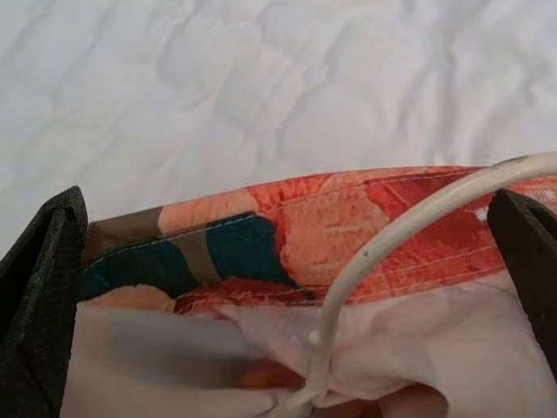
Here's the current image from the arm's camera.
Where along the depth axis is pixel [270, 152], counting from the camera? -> 0.379 m
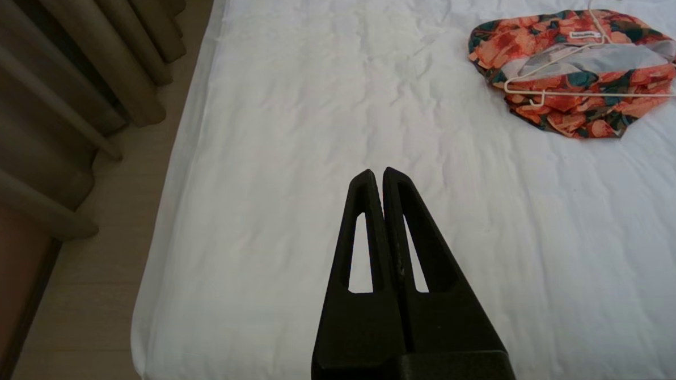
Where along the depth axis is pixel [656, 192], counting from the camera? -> 0.567 m
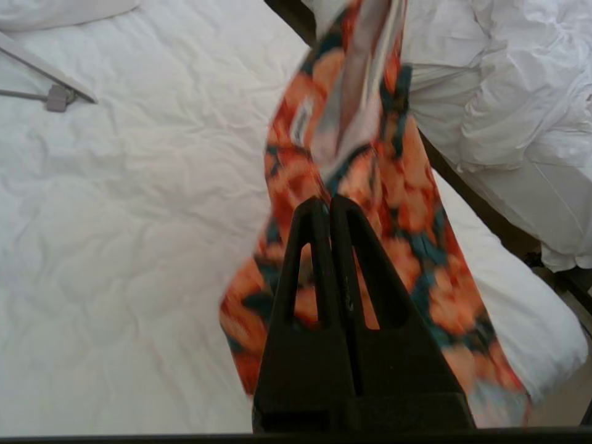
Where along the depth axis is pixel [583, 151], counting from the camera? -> 1.022 m
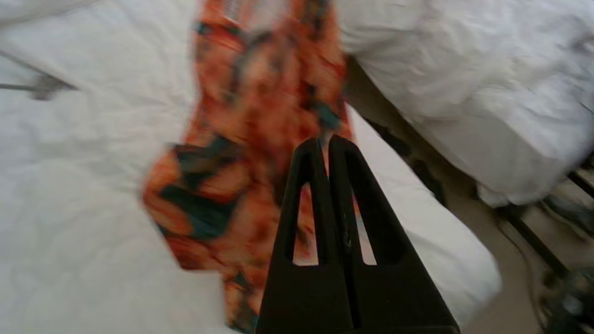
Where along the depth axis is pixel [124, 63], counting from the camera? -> 0.839 m
